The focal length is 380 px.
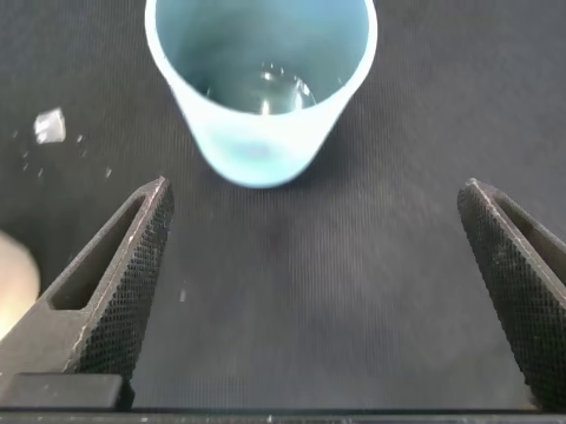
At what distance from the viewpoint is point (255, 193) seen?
20.9 centimetres

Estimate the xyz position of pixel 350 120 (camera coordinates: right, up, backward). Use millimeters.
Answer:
(38, 52, -215)

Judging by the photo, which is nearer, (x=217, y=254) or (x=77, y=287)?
(x=77, y=287)

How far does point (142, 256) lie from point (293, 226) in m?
0.119

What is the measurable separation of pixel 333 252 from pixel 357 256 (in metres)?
0.014

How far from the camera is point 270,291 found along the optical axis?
20.1cm

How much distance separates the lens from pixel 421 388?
0.196 metres

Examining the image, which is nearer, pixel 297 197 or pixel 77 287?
pixel 77 287

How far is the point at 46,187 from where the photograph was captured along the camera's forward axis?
20.4 cm

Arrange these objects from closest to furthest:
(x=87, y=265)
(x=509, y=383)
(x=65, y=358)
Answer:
1. (x=65, y=358)
2. (x=87, y=265)
3. (x=509, y=383)

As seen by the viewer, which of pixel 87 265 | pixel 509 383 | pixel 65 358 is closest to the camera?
pixel 65 358

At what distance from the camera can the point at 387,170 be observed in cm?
21.1

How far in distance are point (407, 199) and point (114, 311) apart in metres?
0.168

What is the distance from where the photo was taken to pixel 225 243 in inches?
8.04

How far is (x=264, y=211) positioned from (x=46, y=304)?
0.137 meters

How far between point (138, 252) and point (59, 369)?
0.109ft

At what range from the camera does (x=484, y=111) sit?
21.8cm

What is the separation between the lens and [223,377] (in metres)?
0.192

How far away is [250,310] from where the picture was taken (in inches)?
7.82

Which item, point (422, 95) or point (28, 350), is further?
point (422, 95)

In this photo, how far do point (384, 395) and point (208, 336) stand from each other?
95 millimetres

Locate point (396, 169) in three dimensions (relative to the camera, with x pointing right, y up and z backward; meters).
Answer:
(0.063, 0.024, -0.211)

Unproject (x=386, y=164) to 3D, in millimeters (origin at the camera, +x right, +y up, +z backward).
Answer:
(57, 26, -211)
